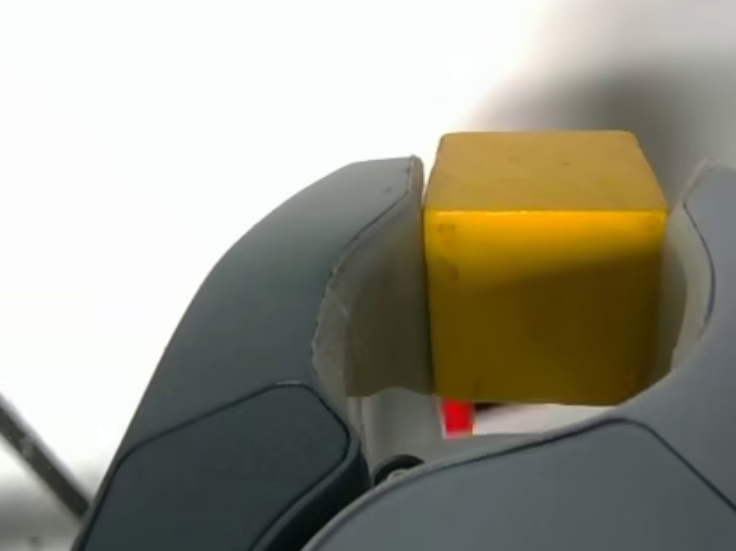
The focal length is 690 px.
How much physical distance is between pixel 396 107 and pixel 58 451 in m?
0.268

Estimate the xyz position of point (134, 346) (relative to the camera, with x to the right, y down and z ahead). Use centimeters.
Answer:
(-11.1, 3.3, 34.0)

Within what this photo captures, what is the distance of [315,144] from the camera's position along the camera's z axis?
27.1 cm

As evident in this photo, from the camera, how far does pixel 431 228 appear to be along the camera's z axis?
107mm

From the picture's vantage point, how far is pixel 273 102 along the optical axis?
0.266 metres

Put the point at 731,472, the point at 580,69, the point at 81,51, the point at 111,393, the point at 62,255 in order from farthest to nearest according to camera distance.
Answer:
the point at 111,393, the point at 62,255, the point at 81,51, the point at 580,69, the point at 731,472

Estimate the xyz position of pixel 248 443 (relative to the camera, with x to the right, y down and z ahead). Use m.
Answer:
(-0.012, 0.017, 0.072)

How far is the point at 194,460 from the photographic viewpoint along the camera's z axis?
7.1 centimetres

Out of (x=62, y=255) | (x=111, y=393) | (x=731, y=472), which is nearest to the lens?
(x=731, y=472)

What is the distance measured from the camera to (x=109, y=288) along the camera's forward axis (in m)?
0.325

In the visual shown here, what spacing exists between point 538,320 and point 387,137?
167mm

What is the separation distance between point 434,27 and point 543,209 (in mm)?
159

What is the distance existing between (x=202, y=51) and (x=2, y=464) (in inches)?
10.64

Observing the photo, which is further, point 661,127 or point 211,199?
point 211,199

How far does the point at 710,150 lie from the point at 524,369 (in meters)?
0.176

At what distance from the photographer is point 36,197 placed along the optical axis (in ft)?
1.006

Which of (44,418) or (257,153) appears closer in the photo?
(257,153)

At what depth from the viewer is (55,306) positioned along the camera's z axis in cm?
33.6

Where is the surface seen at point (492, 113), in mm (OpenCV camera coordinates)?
(47, -61, 252)

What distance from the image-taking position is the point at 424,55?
24.6 centimetres

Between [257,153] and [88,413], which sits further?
[88,413]

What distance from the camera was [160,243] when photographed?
307 millimetres

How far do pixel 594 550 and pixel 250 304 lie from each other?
5.1cm
